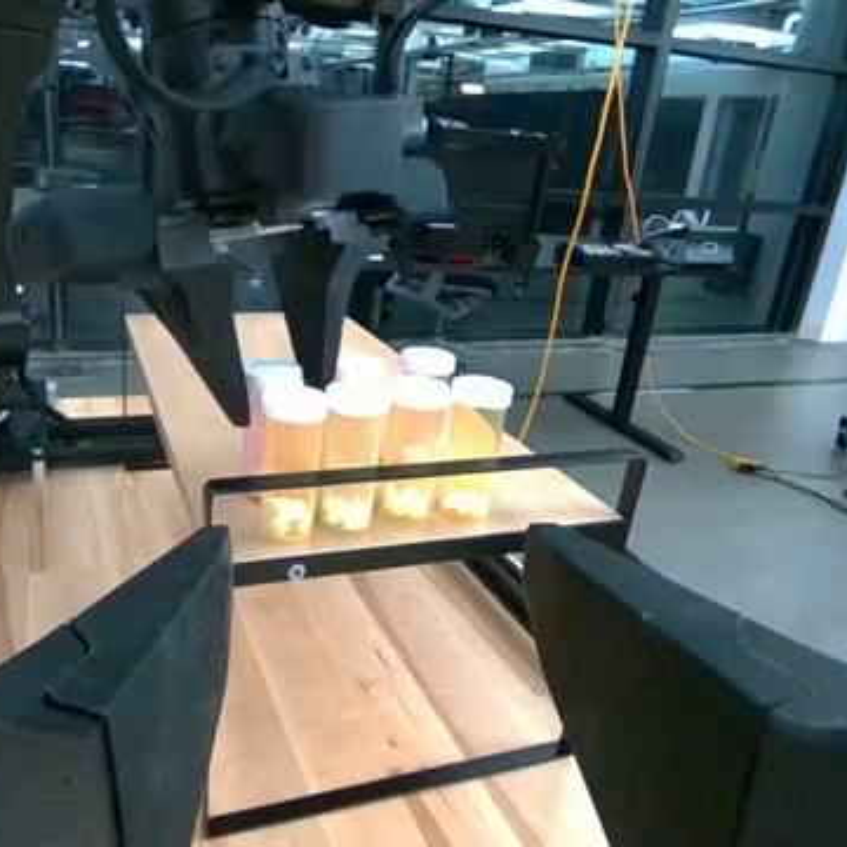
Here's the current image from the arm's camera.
What is the Euclidean distance from the gripper fingertips to the small bottle located at (478, 391) (inches)?
Answer:
9 inches from the fingertips.
